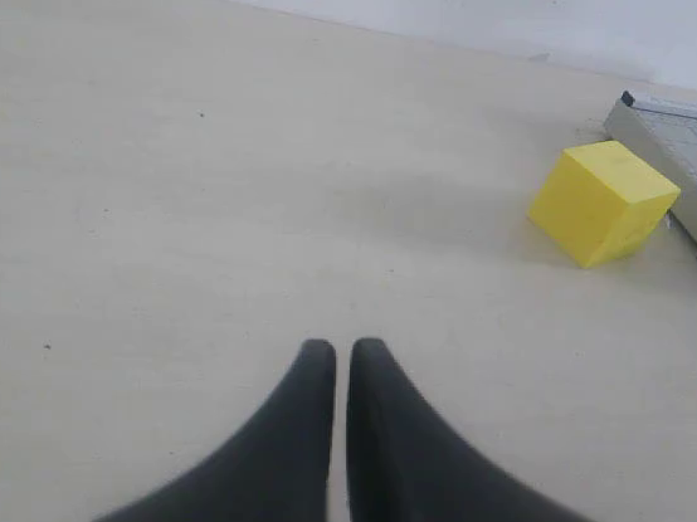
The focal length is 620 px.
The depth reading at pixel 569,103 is 620 mm.
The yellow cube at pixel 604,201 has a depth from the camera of 400 mm.
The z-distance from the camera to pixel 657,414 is 334 mm.
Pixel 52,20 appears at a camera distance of 498 mm.
